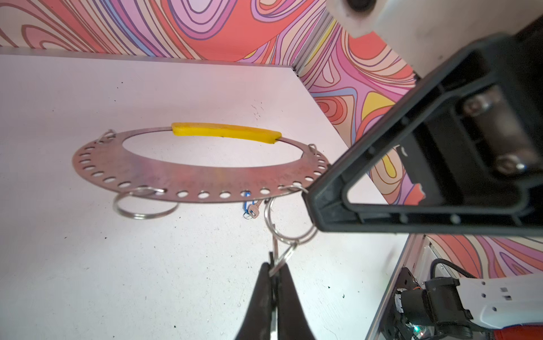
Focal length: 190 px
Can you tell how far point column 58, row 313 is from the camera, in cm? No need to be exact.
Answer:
21 centimetres
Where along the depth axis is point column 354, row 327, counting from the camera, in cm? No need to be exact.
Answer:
37 centimetres
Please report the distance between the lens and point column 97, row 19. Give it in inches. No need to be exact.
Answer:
14 inches
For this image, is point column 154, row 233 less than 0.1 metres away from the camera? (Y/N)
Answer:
N
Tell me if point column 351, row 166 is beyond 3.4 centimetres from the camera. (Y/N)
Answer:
Y
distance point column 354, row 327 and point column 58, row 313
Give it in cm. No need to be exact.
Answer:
45 centimetres
